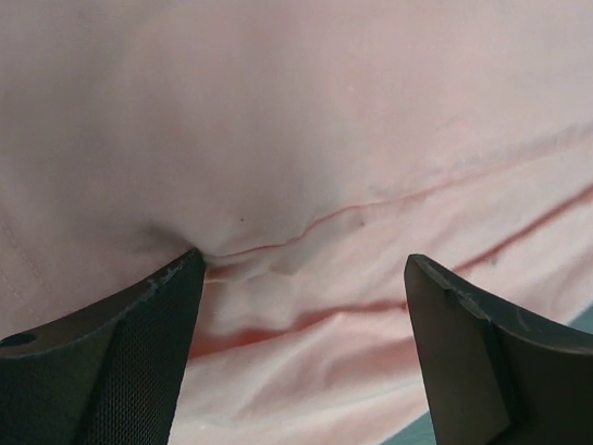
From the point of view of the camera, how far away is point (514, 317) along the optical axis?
3.41 inches

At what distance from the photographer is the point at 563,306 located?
0.991 ft

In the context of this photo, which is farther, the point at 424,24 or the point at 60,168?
the point at 424,24

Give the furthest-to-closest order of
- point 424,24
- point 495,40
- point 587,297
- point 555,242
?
point 587,297 → point 555,242 → point 495,40 → point 424,24

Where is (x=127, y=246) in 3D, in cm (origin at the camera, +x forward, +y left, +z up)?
(14.0, 5.4, -0.8)

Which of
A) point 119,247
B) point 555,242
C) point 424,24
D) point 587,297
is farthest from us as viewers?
point 587,297

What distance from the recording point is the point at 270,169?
15.6 cm

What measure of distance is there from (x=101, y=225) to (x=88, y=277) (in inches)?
0.69

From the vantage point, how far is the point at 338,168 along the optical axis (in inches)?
6.67

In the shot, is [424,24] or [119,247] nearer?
[119,247]

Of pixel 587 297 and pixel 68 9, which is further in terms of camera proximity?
pixel 587 297

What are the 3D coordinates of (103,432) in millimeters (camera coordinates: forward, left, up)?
(81, 35, -39)

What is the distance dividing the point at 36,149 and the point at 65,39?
0.031 metres

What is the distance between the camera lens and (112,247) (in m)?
0.138

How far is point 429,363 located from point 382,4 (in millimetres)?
129

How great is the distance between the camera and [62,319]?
0.090 meters

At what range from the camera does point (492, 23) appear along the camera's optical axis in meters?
0.188

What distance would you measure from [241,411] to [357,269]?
79mm

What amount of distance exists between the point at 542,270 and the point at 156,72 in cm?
26.3

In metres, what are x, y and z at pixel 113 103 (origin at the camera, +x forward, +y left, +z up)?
(0.124, 0.053, 0.034)

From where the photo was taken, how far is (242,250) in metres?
0.160

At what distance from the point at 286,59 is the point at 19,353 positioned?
0.117 metres

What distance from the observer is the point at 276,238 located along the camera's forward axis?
0.548 feet
